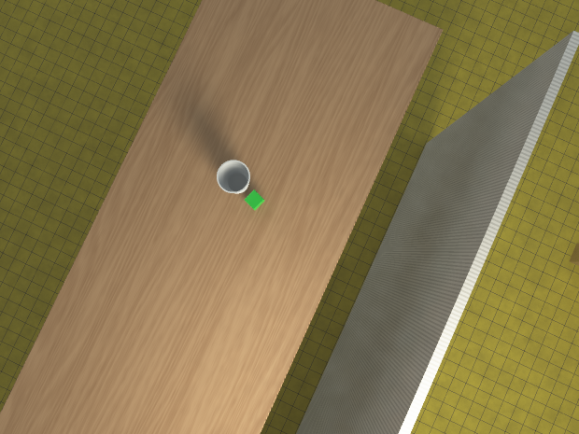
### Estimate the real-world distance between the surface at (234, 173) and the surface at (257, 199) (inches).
3.4

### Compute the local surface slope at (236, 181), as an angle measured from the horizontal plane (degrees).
0

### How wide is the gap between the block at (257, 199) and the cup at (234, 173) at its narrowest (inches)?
0.5

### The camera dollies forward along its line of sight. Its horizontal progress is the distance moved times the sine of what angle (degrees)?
4

